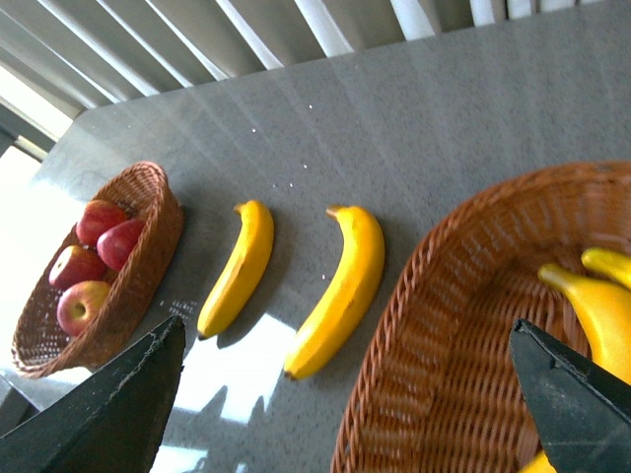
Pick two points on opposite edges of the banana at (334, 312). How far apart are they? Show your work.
True size ~ 16.2 cm
Edges: (319, 369), (363, 209)
Size in the image = sqrt((363 - 319)**2 + (369 - 209)**2) = 166 px
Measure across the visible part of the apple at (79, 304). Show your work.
True size ~ 7.4 cm
Edges: (60, 326), (100, 281)
Size in the image = sqrt((100 - 60)**2 + (326 - 281)**2) = 60 px
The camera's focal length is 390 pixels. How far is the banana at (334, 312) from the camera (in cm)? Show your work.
Distance from the camera = focal length * true size / size in the image = 390 * 16.2 / 166 = 38.1 cm
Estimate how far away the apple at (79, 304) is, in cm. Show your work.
Distance from the camera = focal length * true size / size in the image = 390 * 7.4 / 60 = 48.1 cm
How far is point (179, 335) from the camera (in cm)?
9.6
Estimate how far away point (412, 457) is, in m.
0.282
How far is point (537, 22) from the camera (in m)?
0.456
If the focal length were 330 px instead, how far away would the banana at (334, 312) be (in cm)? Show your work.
Distance from the camera = focal length * true size / size in the image = 330 * 16.2 / 166 = 32.2 cm
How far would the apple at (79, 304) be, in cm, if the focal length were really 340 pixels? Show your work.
Distance from the camera = focal length * true size / size in the image = 340 * 7.4 / 60 = 41.9 cm
